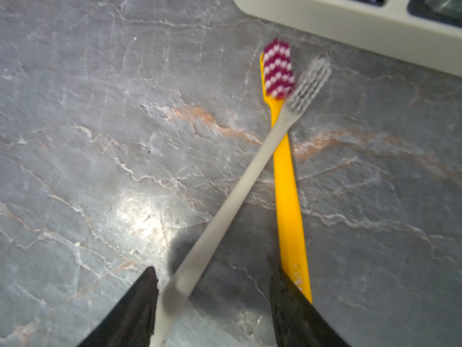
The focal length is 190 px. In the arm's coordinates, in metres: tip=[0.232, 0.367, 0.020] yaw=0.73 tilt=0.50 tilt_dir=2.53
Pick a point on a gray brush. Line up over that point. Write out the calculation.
Gray brush: pixel (233, 192)
Going straight down, the gripper lands at: (215, 270)
Gap right in the picture ~ 0.009 m
Gap up in the picture ~ 0.039 m
Picture right, in the arm's axes = (cos(yaw), sin(yaw)) = (cos(0.73), sin(0.73)) = (0.745, 0.667)
Picture up, in the arm's axes = (-sin(yaw), cos(yaw)) = (-0.667, 0.745)
Move = gap right * picture right + gap up * picture up = 0.009 * (0.745, 0.667) + 0.039 * (-0.667, 0.745) = (-0.019, 0.035) m
New position = tip + move = (0.232, 0.367) + (-0.019, 0.035) = (0.213, 0.402) m
Distance to move = sqrt((-0.019)**2 + 0.035**2) = 0.040 m
Lined up before moving (within 0.02 m)? 0.040 >= 0.02, so no
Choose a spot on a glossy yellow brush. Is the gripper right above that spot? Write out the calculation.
Glossy yellow brush: pixel (288, 204)
Going straight down, the gripper lands at: (215, 270)
Gap right in the picture ~ 0.036 m
Gap up in the picture ~ 0.035 m
Picture right, in the arm's axes = (cos(yaw), sin(yaw)) = (cos(0.73), sin(0.73)) = (0.745, 0.667)
Picture up, in the arm's axes = (-sin(yaw), cos(yaw)) = (-0.667, 0.745)
Move = gap right * picture right + gap up * picture up = 0.036 * (0.745, 0.667) + 0.035 * (-0.667, 0.745) = (0.003, 0.050) m
New position = tip + move = (0.232, 0.367) + (0.003, 0.050) = (0.235, 0.417) m
Distance to move = sqrt(0.003**2 + 0.050**2) = 0.050 m
Lined up (within 0.02 m)? 0.050 >= 0.02, so no
